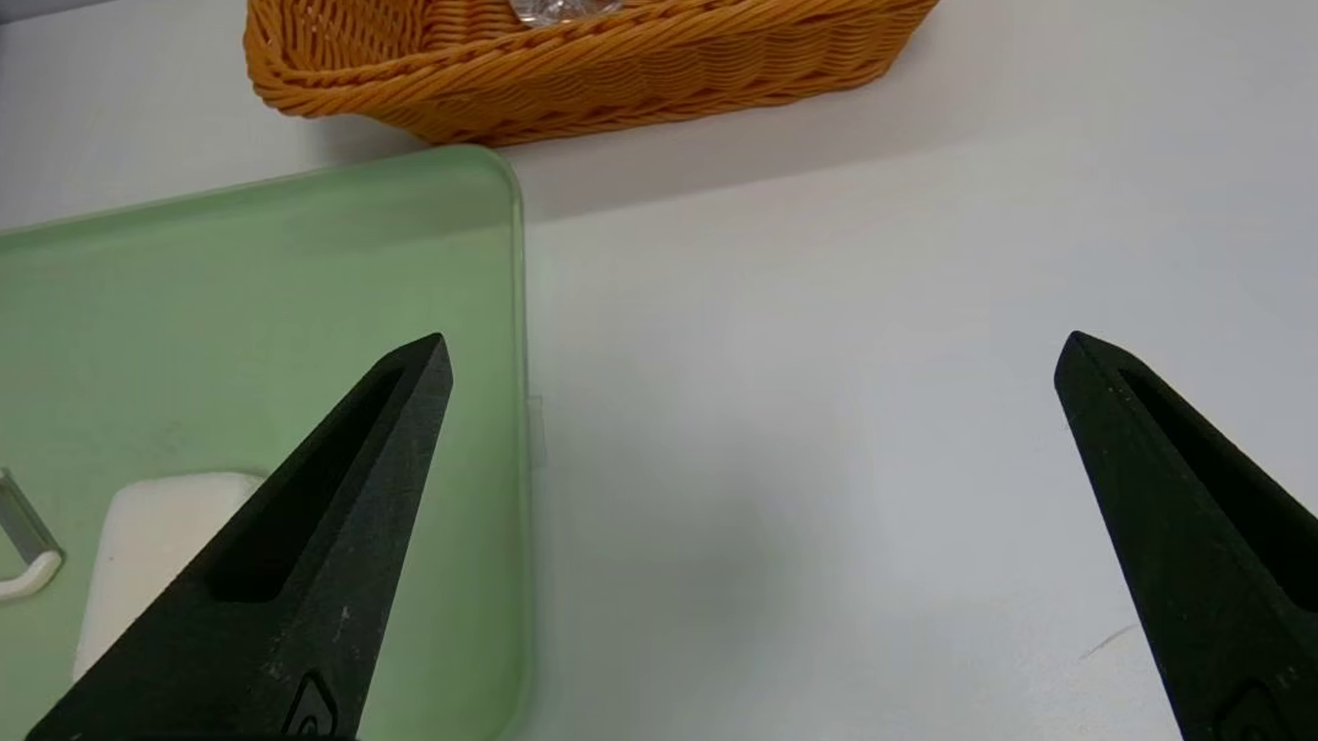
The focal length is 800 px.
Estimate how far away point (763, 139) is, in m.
0.364
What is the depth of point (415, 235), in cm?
37.1
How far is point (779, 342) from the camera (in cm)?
32.5
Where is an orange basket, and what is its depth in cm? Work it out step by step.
Pixel: (716, 52)
Edge pixels: (245, 45), (903, 45)
Apparent span = 903 - 245 = 658 px
Real span ≈ 26.5 cm
Distance = focal length × real span / apparent span = 800 × 26.5 / 658 = 32.2 cm
